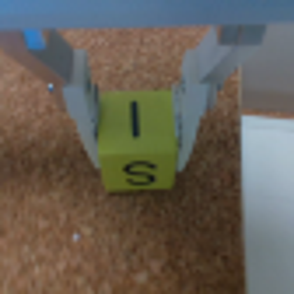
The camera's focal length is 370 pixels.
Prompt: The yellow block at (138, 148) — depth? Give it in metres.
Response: About 0.16 m from the camera.

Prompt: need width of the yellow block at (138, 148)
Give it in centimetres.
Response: It's about 3 cm across.

